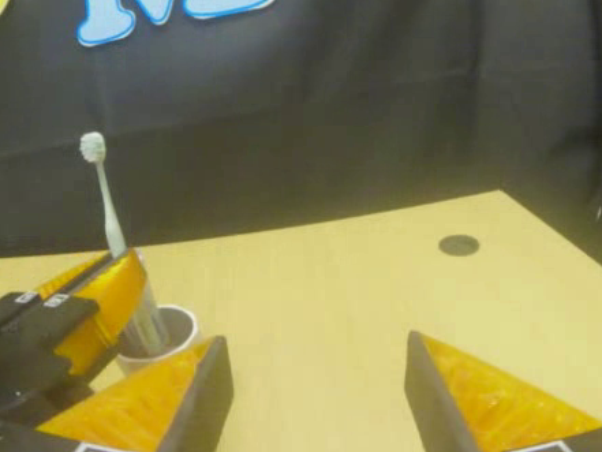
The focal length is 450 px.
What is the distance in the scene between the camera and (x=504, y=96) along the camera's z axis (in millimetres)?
655

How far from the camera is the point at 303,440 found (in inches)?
12.23

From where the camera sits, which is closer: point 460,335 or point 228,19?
point 460,335

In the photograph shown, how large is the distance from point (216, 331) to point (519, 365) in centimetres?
30.6

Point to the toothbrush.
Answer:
[103,193]

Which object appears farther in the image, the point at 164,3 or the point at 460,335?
the point at 164,3

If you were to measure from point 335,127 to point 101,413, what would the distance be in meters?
0.651

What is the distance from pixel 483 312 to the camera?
41.5 cm

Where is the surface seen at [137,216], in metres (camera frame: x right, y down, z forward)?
(-0.296, -0.013, 0.757)

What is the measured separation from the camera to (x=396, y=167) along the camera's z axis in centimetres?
73.0

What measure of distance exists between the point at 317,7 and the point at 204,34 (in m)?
0.187

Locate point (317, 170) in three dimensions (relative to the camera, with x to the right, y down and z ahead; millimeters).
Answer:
(27, -105, 728)

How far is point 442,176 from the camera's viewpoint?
74.1 cm

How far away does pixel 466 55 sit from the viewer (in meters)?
0.639

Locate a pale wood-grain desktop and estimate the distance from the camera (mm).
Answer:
[325,309], 471 mm

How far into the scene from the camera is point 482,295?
0.440 m

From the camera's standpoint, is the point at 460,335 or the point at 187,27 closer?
the point at 460,335

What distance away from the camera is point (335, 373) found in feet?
1.243

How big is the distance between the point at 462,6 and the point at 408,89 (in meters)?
0.188

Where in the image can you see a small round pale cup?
(161,336)
